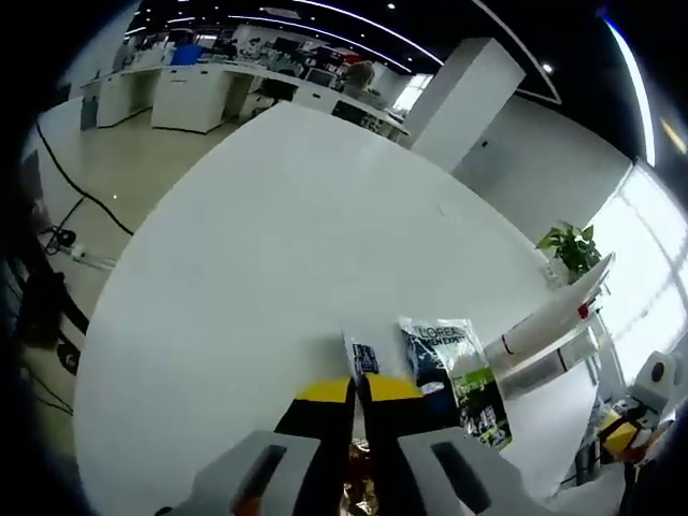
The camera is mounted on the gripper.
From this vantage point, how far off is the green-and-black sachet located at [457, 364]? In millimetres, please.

about 181 mm

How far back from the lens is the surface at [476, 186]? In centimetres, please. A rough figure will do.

about 263 cm

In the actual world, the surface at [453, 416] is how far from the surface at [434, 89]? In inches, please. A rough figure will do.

about 118 in

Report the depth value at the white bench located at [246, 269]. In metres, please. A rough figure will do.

about 0.15 m

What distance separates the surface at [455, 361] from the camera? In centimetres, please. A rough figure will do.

about 18 cm

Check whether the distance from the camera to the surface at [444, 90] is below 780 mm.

no

